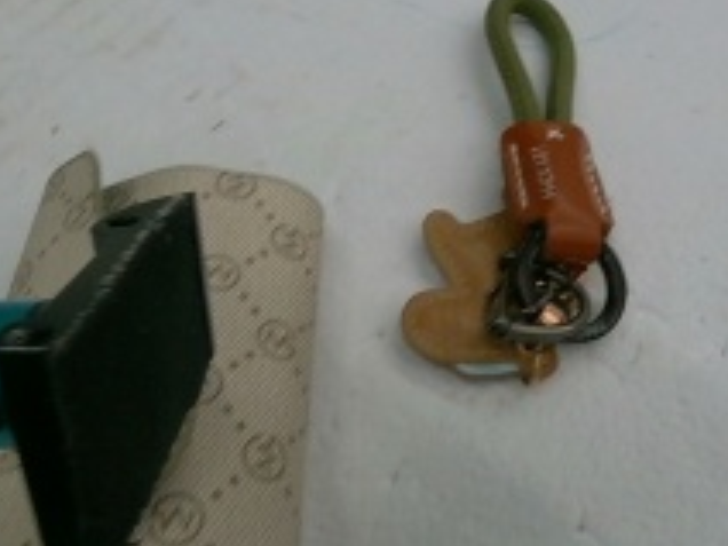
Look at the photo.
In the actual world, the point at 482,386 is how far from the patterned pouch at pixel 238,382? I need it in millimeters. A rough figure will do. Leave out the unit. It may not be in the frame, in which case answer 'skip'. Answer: 55
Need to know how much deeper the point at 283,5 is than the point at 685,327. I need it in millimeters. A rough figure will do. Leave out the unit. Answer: 72
